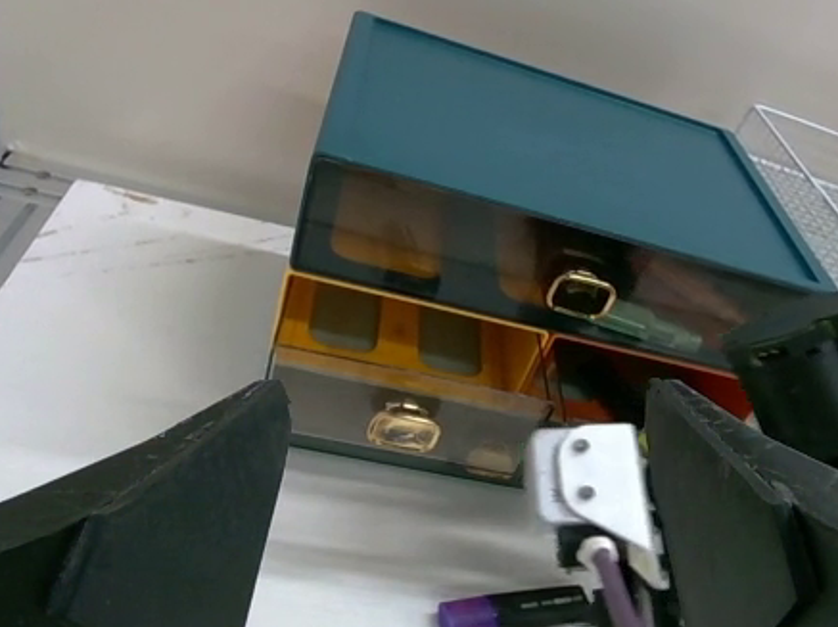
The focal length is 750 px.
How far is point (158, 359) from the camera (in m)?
0.547
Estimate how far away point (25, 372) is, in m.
0.501
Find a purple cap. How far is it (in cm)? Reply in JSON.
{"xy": [466, 620], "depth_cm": 45.3}
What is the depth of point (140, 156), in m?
0.705
